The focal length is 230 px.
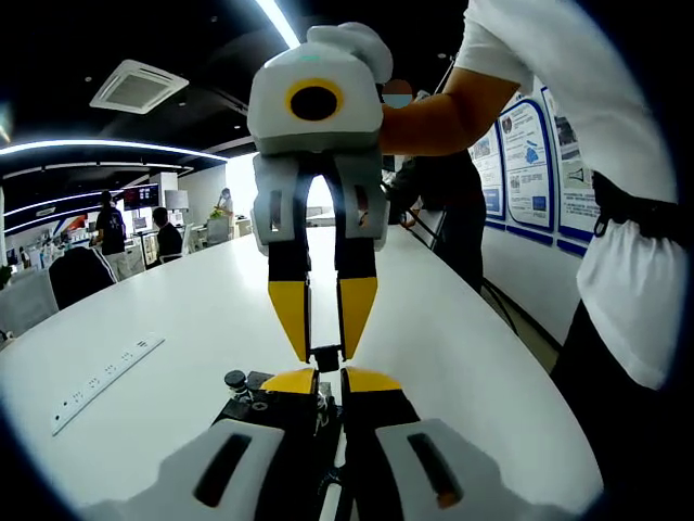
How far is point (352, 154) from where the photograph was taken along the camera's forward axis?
12.7cm

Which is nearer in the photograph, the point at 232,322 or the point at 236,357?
the point at 236,357

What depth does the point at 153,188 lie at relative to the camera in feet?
7.545

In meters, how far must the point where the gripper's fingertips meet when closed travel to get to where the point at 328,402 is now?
0.078

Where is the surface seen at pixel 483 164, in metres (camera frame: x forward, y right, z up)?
(2.138, 1.740, 1.183)

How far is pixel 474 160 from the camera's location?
7.607ft

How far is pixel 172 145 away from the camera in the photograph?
3.540 m

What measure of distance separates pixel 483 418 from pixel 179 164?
704.2cm

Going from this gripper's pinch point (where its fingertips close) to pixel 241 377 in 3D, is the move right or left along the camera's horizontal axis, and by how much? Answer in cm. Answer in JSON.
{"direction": "left", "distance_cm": 8.1}

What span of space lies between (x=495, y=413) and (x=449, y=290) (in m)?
0.330

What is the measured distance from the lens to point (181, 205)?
316.1cm

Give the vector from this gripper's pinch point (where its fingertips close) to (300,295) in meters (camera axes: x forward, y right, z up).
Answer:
(0.007, -0.023, 0.041)

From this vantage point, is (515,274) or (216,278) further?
(515,274)

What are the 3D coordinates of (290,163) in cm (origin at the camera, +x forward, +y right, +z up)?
(12.8, -2.9, 6.1)

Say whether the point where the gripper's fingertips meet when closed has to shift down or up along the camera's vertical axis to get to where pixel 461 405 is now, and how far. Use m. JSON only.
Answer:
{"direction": "down", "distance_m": 0.083}

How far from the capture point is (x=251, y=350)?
29.1cm

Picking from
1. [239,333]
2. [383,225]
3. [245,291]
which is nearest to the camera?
[383,225]

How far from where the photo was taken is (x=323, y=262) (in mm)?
736

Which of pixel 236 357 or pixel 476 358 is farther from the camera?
pixel 236 357

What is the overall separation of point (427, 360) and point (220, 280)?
569 millimetres

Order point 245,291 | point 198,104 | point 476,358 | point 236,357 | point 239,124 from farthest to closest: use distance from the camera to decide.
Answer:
point 239,124 > point 198,104 > point 245,291 > point 236,357 > point 476,358

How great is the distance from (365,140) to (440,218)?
2.971ft

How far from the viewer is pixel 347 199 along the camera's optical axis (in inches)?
5.10

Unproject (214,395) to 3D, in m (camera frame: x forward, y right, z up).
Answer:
(0.198, -0.138, -0.148)

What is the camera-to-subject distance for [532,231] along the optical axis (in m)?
1.424

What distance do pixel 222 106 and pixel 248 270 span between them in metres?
4.057

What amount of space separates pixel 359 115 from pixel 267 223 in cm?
7.9
